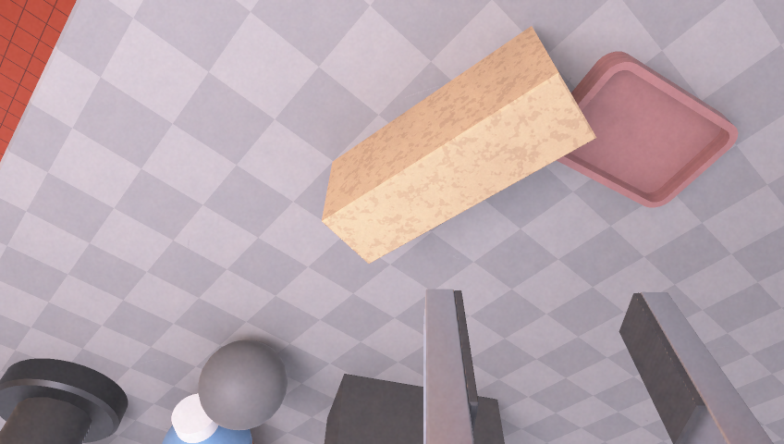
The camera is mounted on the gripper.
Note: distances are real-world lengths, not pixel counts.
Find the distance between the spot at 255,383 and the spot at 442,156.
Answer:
19.9 centimetres.
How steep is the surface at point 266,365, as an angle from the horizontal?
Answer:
90 deg.
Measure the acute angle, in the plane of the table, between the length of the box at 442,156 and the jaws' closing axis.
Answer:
38 deg.
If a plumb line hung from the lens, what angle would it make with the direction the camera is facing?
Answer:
40 deg.
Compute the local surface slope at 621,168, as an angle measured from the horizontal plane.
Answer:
0 deg.
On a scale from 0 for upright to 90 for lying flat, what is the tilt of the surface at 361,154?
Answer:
0 deg.
